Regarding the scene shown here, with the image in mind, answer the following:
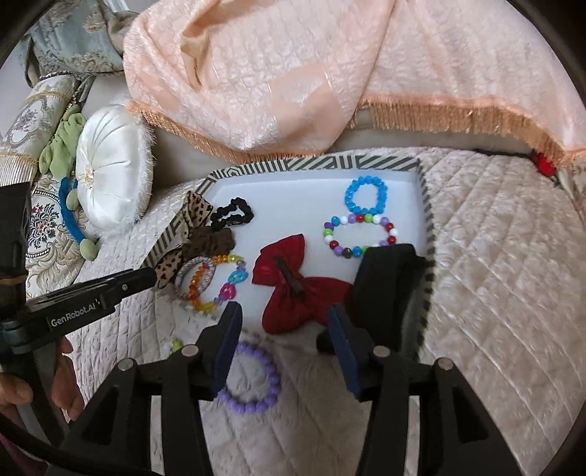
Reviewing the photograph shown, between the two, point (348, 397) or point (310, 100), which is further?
point (310, 100)

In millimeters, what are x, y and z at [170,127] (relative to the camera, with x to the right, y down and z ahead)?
(-263, -286, 417)

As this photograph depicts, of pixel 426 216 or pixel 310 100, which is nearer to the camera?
pixel 426 216

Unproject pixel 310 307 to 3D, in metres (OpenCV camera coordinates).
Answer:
(0.021, 0.046, 0.174)

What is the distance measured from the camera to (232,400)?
0.15m

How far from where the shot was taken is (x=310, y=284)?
7.48 inches

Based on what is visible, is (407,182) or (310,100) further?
(310,100)

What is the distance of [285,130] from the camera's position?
0.31 m

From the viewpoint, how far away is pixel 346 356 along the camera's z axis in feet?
0.27

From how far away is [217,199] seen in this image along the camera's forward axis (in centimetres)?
36.4

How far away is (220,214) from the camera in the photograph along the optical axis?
322 mm

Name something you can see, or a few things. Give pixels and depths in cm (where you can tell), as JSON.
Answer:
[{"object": "red satin bow", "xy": [293, 282], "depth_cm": 18.9}, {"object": "lilac bead bracelet", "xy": [253, 381]}]

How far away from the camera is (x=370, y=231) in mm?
217

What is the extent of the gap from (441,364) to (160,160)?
0.65 meters

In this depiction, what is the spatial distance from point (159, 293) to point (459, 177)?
1.445 ft

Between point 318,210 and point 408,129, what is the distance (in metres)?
0.19

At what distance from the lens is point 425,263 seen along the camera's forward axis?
0.15 m

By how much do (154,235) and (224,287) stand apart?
10.21 inches
